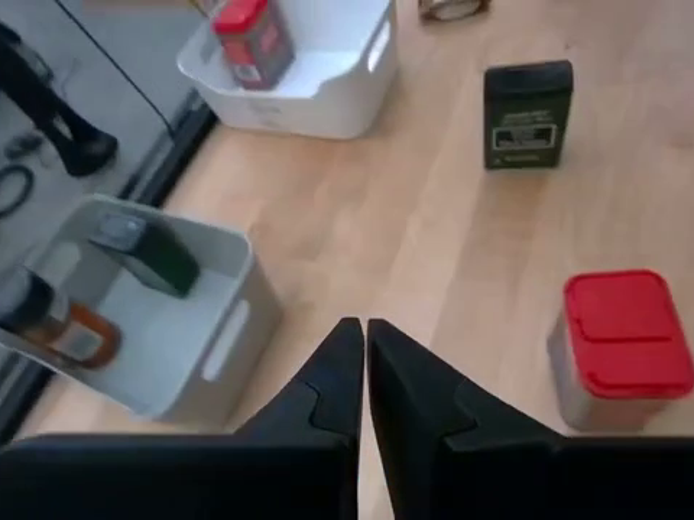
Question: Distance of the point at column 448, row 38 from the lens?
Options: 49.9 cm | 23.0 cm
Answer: 49.9 cm

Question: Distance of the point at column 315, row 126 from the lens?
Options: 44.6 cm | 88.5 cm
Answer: 44.6 cm

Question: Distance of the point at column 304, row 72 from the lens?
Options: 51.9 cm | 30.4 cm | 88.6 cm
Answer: 51.9 cm

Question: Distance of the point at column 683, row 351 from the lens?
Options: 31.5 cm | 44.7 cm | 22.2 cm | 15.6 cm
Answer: 22.2 cm

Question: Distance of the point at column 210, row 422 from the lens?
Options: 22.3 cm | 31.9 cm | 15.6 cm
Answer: 31.9 cm

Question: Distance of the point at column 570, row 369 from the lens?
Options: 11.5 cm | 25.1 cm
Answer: 25.1 cm

